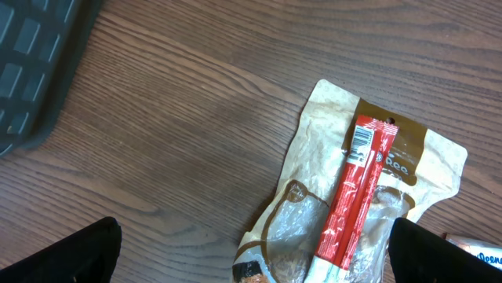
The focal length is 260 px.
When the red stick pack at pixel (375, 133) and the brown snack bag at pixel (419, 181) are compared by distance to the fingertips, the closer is the red stick pack.
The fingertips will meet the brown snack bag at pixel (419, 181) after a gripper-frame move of 149 mm to the right, 57 mm down and 116 mm forward.
